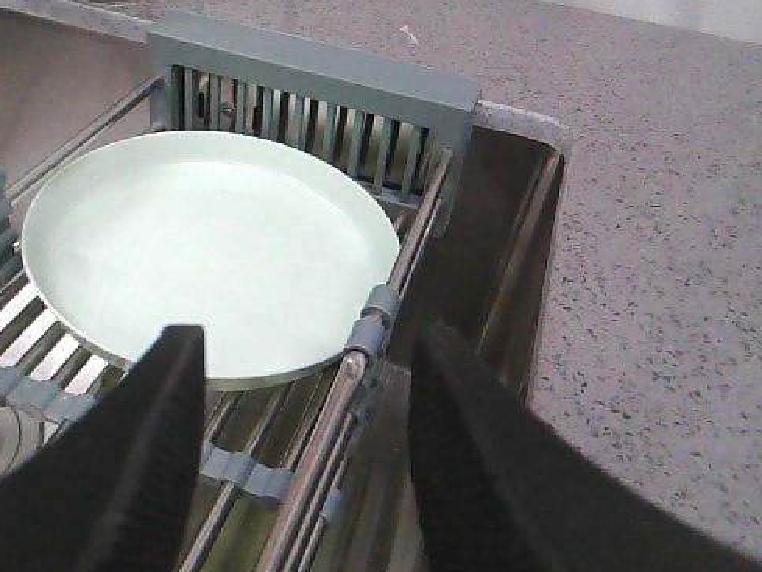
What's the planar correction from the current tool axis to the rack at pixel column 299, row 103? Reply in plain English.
The sideways and vertical offset from the gripper's axis to the rack at pixel column 299, row 103 is 0.006 meters to the left and 0.040 meters down.
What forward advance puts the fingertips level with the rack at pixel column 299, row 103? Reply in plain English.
Measured along the approach axis, the fingertips are short of the rack at pixel column 299, row 103 by 0.332 meters.
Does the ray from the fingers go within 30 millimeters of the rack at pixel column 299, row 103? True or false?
false
